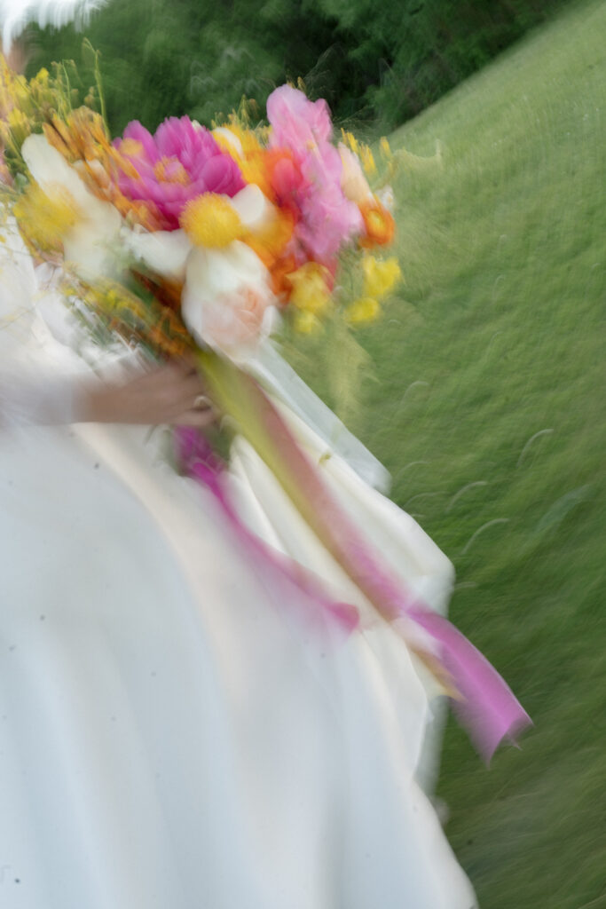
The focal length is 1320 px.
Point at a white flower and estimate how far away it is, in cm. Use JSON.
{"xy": [218, 279], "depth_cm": 108.3}
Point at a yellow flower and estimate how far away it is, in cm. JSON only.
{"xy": [45, 216], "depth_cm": 107.7}
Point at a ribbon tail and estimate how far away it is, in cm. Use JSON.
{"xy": [362, 557], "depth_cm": 127.1}
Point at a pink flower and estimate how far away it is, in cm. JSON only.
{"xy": [316, 175], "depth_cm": 112.0}
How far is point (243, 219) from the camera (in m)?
1.093
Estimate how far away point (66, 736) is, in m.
1.156
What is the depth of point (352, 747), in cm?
128.1
